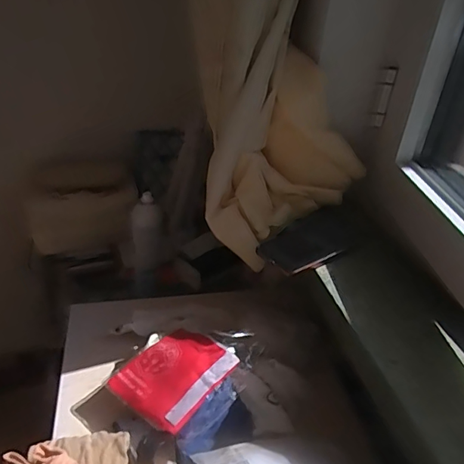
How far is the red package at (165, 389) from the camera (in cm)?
59.2
